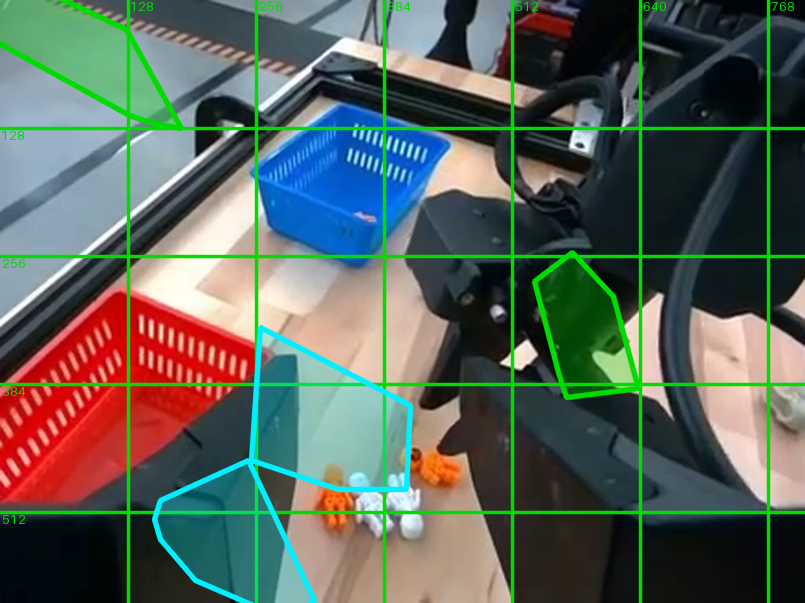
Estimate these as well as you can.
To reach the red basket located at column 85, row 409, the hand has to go left.
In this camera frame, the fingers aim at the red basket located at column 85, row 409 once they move down.
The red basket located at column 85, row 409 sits 347 mm from the camera.
